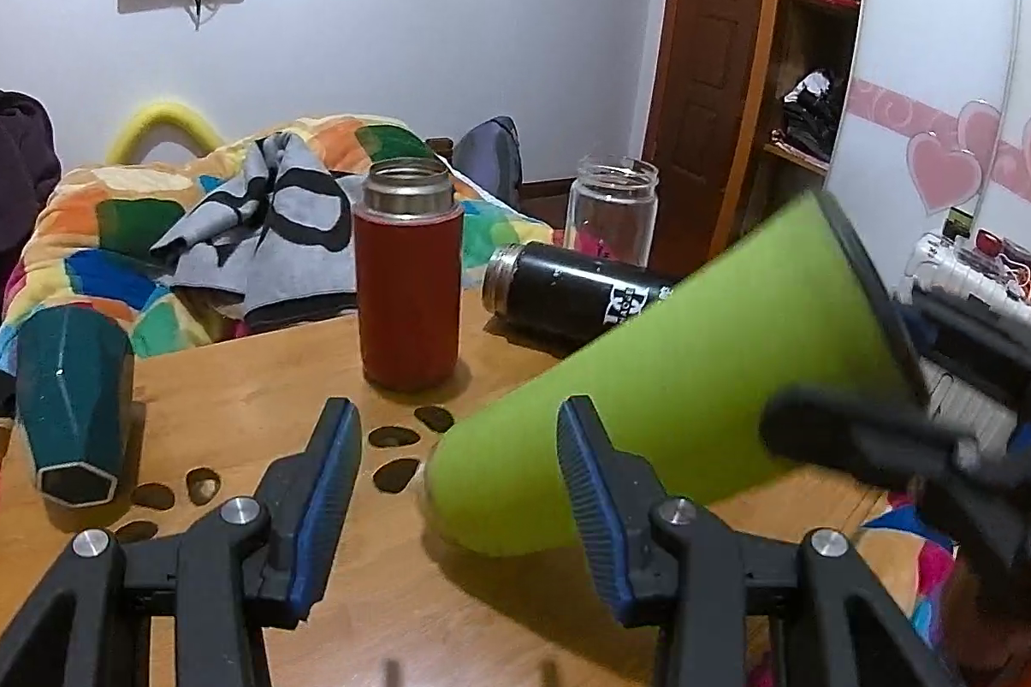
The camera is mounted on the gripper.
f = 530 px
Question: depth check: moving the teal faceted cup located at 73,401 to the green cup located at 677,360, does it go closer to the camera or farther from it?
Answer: Closer.

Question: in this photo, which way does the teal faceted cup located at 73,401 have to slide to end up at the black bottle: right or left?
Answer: Right.

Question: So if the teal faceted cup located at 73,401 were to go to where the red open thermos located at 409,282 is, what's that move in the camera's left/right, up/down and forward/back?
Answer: Right 15.5 centimetres; up 5.6 centimetres; forward 8.5 centimetres.

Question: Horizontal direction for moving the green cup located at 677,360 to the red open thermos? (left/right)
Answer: Left.

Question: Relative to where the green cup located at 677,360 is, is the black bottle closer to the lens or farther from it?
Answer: Farther.

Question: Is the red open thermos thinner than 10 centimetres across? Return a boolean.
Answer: True

